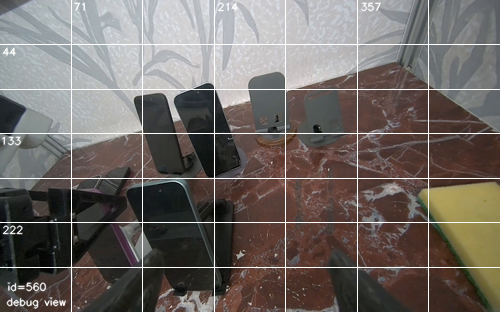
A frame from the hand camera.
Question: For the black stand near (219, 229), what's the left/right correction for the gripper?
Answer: 3.5 centimetres left

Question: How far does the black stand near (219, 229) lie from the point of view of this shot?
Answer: 28.3 centimetres

